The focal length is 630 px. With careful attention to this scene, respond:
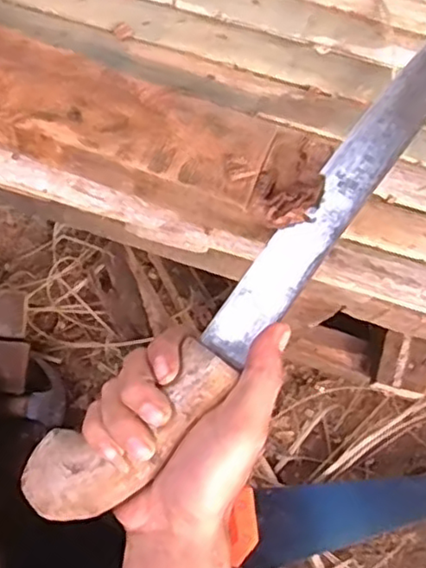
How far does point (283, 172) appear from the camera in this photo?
0.362 meters

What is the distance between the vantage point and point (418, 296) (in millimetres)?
392

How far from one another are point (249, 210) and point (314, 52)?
0.147m

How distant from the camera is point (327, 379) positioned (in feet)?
2.737

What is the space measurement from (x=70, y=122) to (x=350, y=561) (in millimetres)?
650

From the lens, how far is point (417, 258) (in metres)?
0.403

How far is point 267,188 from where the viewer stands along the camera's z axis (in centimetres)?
35.6

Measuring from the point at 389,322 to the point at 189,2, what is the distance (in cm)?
25.2

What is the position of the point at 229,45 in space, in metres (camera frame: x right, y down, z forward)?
(0.008, -0.155, 0.430)

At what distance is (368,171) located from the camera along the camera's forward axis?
0.360 metres

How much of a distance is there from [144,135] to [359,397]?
1.872 ft

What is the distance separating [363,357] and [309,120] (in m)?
0.415

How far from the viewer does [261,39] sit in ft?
1.428

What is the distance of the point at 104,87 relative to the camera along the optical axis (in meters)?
0.363

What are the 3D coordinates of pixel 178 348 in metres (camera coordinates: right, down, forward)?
(-0.020, 0.035, 0.337)

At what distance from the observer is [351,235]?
403mm

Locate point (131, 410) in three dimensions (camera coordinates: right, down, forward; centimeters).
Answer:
(-4.3, 6.6, 31.8)
